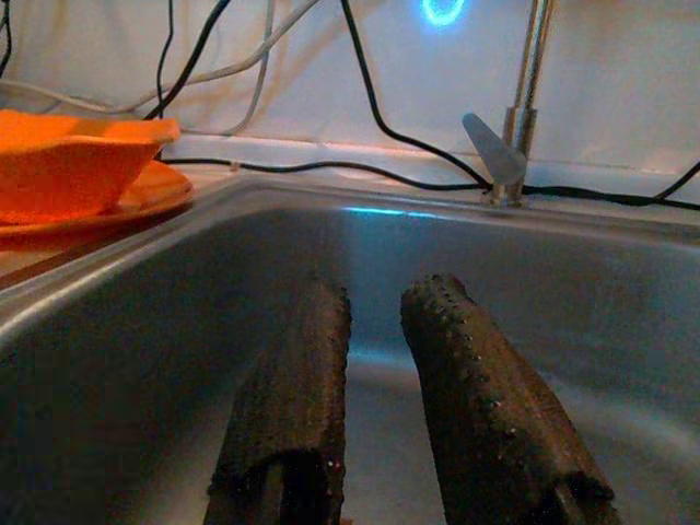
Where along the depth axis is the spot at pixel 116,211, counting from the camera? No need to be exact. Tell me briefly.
The range from the camera to the spot at pixel 116,211 is 0.29 m.
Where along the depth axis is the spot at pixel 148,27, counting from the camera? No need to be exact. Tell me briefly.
The range from the camera to the spot at pixel 148,27 is 0.49 m.
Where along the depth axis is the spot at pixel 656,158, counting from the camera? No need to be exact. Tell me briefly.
The range from the camera to the spot at pixel 656,158 is 0.43 m.
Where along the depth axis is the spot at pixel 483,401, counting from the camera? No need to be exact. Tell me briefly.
The range from the camera to the spot at pixel 483,401 is 0.06 m.
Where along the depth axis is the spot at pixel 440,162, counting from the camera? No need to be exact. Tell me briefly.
The range from the camera to the spot at pixel 440,162 is 0.46 m.
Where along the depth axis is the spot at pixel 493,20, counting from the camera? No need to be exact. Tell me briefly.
The range from the camera to the spot at pixel 493,20 is 0.41 m.
